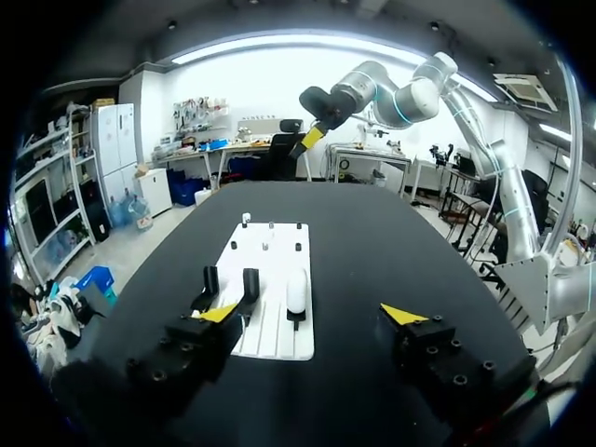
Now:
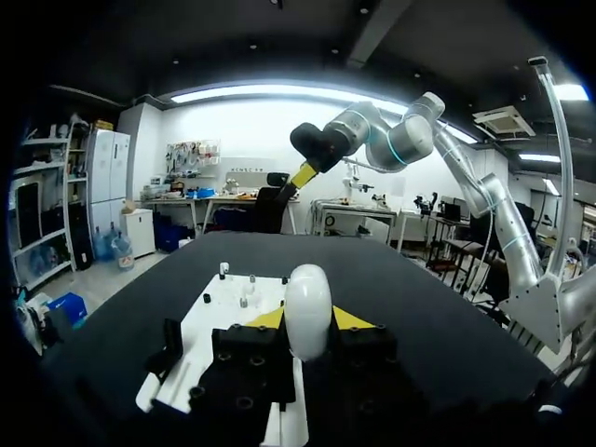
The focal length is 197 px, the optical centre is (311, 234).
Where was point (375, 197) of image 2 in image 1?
[390, 143]
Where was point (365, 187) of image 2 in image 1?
[380, 133]
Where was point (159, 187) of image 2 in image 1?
[170, 145]
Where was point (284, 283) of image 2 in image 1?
[299, 228]
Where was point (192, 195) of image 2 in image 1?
[204, 147]
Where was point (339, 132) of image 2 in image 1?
[346, 93]
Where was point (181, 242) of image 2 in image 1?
[197, 194]
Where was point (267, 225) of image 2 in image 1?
[282, 173]
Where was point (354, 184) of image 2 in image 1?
[368, 130]
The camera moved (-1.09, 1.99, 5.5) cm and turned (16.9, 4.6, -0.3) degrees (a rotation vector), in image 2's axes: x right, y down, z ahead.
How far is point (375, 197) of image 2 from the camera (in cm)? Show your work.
Match in image 1: (390, 143)
Lens distortion: too large to triangulate
Estimated depth ≈ 253.9 cm
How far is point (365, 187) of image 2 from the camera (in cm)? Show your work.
Match in image 1: (380, 133)
Lens distortion: too large to triangulate
Estimated depth ≈ 250.2 cm
